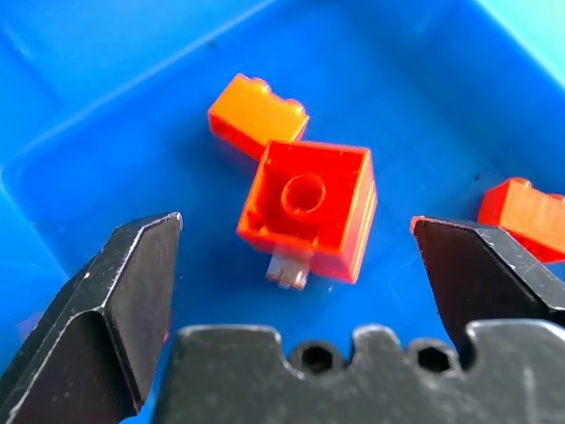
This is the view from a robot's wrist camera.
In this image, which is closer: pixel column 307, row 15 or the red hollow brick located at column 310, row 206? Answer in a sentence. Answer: The closer one is the red hollow brick located at column 310, row 206.
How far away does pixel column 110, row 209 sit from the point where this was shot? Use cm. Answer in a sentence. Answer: The depth is 14.5 cm.
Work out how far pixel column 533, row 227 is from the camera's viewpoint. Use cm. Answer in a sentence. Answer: That's 13.7 cm.
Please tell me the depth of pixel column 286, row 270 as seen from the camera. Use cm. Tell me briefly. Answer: 11.8 cm or so.
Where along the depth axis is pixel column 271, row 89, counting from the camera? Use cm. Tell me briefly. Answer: Estimated at 16.4 cm.
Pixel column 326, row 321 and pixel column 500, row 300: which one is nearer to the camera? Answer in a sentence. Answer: That would be pixel column 500, row 300.
